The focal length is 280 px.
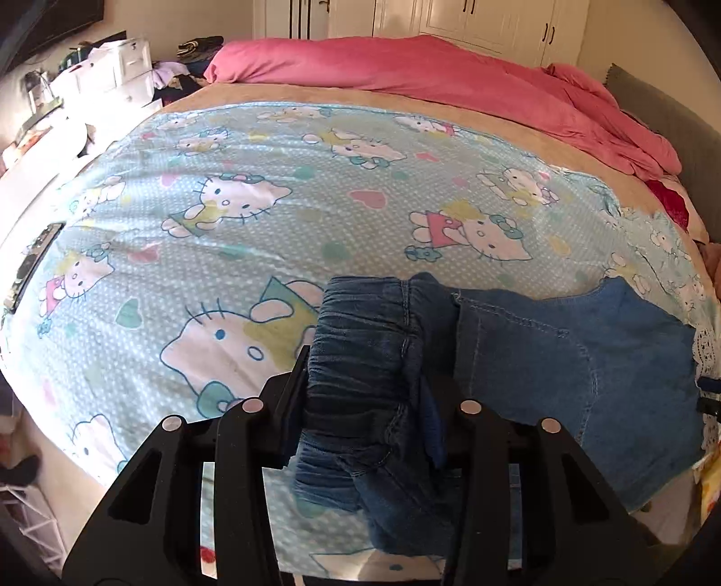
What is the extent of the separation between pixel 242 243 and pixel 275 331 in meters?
0.089

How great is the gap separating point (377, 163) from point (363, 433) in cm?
28.7

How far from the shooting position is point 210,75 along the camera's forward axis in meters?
0.620

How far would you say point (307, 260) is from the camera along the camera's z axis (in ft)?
0.661

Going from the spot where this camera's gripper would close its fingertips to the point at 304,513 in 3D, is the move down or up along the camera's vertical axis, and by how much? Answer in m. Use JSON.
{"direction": "down", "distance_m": 0.083}

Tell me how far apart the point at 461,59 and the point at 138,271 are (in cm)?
86.6

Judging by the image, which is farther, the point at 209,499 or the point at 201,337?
the point at 201,337

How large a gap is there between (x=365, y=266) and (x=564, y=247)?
23.5 centimetres

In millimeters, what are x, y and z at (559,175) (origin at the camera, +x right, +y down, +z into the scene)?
(339, -192, 355)

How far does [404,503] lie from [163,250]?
0.249 m

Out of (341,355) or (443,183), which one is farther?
(443,183)

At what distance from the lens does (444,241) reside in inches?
9.20

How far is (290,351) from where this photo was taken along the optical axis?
0.511 feet

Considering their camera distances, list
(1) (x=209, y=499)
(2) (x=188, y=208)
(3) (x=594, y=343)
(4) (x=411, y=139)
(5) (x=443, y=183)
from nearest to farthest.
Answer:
(1) (x=209, y=499) < (3) (x=594, y=343) < (2) (x=188, y=208) < (5) (x=443, y=183) < (4) (x=411, y=139)

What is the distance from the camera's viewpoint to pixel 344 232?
0.225 meters

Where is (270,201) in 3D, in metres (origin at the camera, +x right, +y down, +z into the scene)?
(-0.084, -0.081, 0.243)

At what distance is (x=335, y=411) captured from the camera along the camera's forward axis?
96 mm

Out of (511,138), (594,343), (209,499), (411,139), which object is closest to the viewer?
(209,499)

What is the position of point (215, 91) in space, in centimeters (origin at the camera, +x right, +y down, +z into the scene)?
(-39.7, -53.9, 54.1)

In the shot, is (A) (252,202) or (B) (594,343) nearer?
(B) (594,343)

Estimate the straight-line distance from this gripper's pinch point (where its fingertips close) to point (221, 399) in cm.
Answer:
8.3

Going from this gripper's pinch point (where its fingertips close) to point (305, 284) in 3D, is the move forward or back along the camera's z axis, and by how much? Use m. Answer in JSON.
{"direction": "forward", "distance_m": 0.056}

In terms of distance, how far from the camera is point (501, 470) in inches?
1.90

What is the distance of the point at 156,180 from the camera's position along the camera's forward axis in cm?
25.7

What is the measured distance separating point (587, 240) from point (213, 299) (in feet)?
1.345

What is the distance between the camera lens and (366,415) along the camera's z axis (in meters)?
0.097

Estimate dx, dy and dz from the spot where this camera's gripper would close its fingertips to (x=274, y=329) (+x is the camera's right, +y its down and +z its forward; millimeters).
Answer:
(-52, -10, 32)
